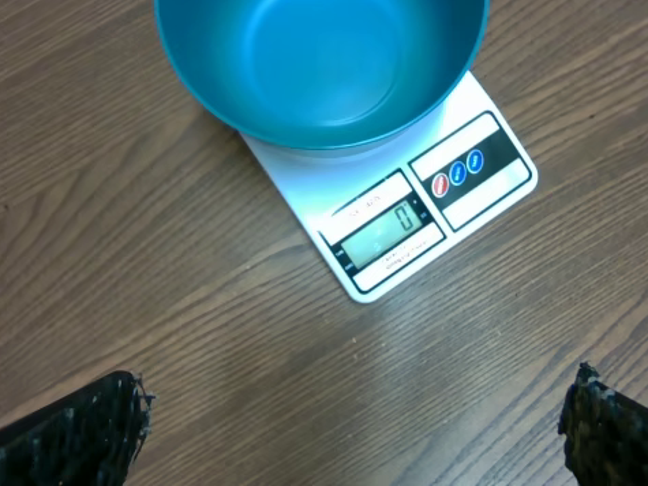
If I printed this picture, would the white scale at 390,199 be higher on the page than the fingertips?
yes
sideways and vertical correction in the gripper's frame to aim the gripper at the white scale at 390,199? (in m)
right: 0.022 m, then down: 0.031 m
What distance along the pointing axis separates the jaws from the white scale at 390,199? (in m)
0.201 m
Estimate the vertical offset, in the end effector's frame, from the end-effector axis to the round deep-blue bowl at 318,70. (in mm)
up: 46 mm
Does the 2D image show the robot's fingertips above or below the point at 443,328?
below
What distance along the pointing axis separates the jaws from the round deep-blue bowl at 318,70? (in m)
0.230 m
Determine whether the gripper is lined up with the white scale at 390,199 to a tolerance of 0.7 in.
no
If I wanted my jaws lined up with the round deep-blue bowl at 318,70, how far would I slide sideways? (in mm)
left: 25 mm
